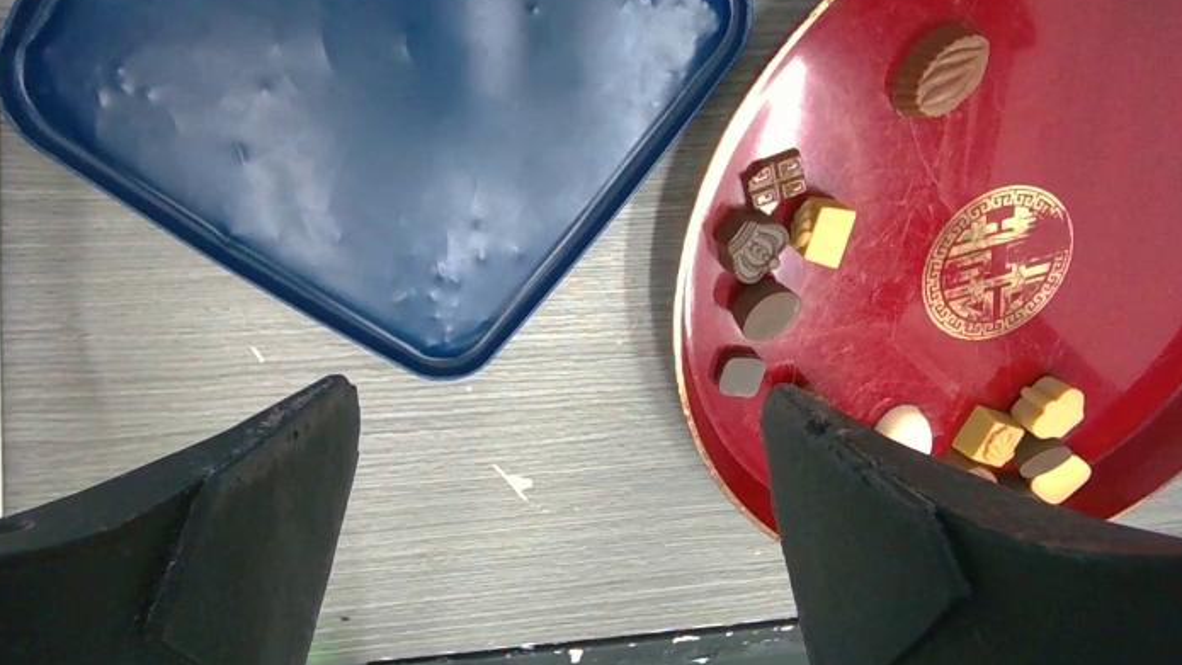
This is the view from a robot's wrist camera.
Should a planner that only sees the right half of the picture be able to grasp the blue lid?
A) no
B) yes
A) no
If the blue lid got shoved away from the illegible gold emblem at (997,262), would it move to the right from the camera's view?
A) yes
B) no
B) no
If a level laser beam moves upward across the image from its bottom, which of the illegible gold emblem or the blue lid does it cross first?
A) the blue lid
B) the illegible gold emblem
B) the illegible gold emblem
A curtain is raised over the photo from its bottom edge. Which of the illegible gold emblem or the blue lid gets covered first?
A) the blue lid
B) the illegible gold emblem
B) the illegible gold emblem
